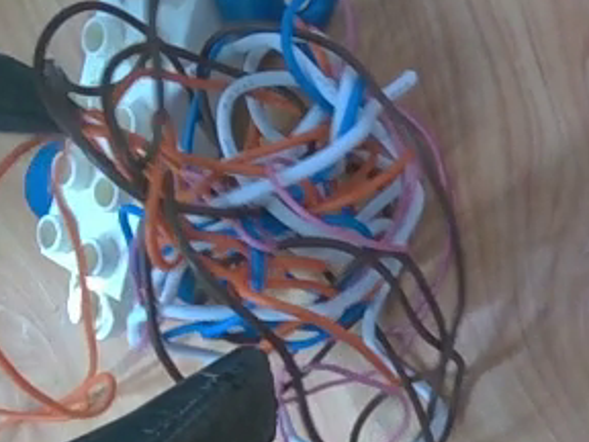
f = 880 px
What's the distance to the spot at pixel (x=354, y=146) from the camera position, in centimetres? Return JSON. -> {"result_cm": 16.7}
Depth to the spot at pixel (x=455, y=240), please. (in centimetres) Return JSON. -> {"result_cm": 18.5}
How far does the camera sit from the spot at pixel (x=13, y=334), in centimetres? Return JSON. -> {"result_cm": 29.1}
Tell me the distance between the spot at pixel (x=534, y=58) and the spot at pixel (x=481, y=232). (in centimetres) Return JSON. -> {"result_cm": 3.8}
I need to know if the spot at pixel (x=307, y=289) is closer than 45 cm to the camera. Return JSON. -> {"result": true}
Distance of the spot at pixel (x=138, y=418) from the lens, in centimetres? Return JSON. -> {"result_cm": 11.2}
